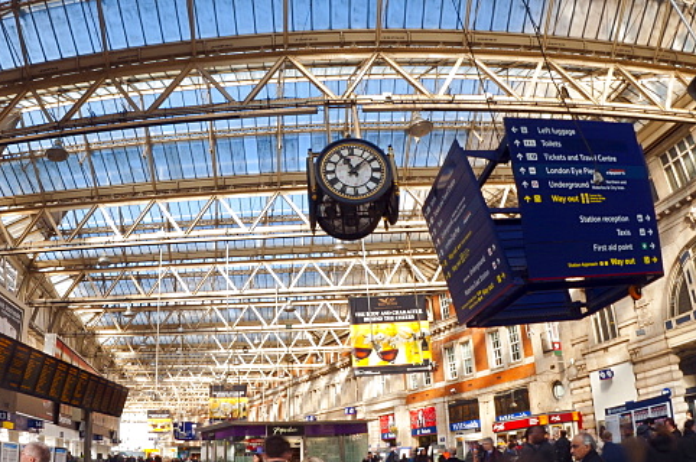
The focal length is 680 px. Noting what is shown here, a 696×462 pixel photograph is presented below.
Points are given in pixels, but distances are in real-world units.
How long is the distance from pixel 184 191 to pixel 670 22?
16.2m

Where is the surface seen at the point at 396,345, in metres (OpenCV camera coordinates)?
(1.98, 5.15, 30.68)

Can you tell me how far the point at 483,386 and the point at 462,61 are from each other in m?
22.6

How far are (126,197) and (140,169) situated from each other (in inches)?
56.1

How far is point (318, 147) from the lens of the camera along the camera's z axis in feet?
83.1

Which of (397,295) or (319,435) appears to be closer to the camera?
(397,295)

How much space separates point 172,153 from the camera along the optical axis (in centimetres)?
2440

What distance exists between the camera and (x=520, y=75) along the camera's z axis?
24089 mm

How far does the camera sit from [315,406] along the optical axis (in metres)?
61.6

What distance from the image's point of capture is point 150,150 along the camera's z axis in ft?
77.5

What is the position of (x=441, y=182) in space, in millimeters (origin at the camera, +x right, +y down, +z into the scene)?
(1902, -1016, 15210)

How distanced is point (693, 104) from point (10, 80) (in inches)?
842

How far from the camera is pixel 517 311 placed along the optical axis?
600 inches

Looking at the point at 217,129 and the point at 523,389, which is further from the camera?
the point at 523,389

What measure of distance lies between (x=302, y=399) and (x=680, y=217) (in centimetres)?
4671

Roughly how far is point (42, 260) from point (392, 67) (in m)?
20.8

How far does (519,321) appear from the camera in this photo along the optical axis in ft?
51.1

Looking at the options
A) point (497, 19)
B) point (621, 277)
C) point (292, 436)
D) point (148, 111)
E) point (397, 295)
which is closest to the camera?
point (621, 277)

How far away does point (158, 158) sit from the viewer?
80.1ft

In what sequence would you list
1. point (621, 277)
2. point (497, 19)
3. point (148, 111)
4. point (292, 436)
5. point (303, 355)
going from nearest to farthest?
point (621, 277) → point (148, 111) → point (497, 19) → point (292, 436) → point (303, 355)

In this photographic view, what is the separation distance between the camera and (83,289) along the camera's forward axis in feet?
130

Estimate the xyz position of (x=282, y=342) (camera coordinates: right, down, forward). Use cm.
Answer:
(-546, 901, 5381)

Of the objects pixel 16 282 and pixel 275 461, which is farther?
pixel 16 282
